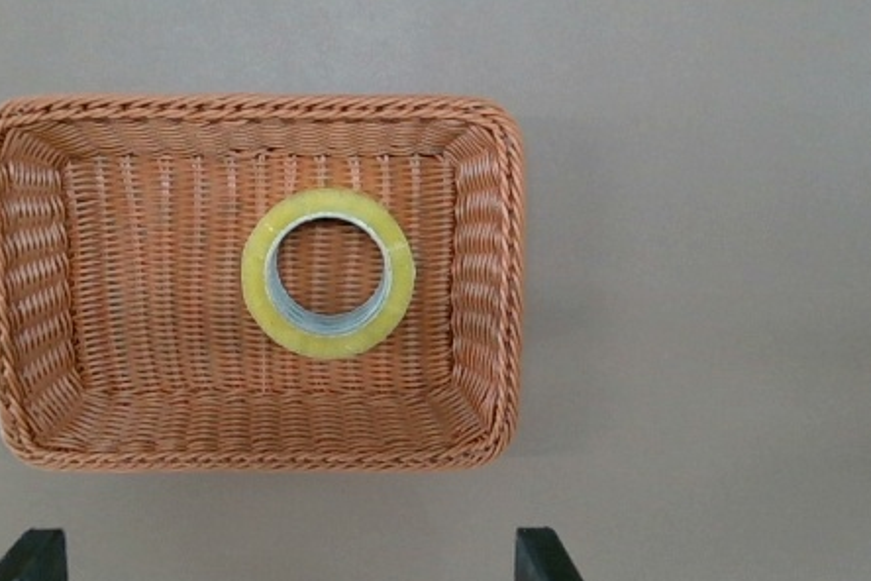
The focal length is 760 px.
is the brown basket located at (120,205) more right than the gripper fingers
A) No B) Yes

A)

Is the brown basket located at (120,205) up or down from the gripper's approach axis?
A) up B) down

A)

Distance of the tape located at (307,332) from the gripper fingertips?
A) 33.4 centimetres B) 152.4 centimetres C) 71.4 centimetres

A)

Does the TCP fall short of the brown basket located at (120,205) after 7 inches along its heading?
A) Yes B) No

A)

